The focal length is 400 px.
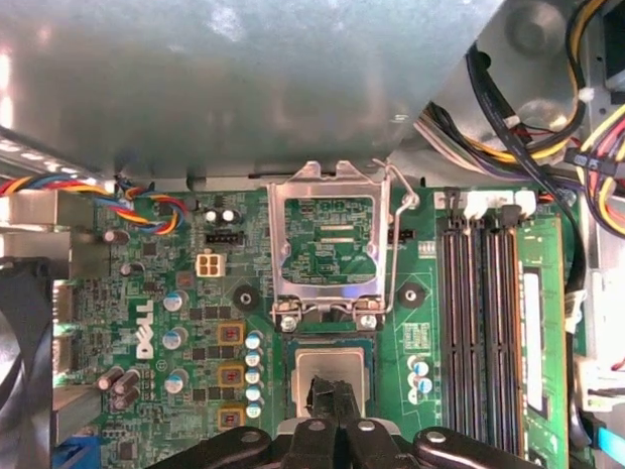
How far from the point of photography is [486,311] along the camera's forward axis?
0.584 feet

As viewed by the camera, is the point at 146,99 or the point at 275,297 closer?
the point at 146,99

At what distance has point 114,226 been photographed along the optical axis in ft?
0.60

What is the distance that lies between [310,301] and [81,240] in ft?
0.32

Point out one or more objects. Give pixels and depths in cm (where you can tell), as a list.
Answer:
- green motherboard (168,296): 17.3 cm
- cpu (313,368): 17.4 cm
- lever wire (396,244)
- fan (12,336): 12.2 cm

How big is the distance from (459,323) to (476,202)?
54 mm

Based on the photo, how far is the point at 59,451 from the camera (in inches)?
6.49

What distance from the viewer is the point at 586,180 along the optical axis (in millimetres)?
158

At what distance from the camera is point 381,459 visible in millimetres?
85

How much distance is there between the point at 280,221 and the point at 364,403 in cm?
8.8

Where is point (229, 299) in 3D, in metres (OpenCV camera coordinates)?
(-0.038, 0.030, 0.182)

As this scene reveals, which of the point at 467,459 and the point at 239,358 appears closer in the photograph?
the point at 467,459

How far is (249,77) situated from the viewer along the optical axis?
90 millimetres

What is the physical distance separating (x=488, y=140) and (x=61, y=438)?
224mm

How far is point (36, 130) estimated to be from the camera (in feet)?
0.41

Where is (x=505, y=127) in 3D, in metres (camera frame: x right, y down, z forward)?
(0.084, -0.047, 0.174)

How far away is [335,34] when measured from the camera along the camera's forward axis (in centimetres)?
7.4

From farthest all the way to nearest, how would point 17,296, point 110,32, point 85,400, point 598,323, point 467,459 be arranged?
point 598,323 > point 85,400 > point 17,296 > point 467,459 > point 110,32
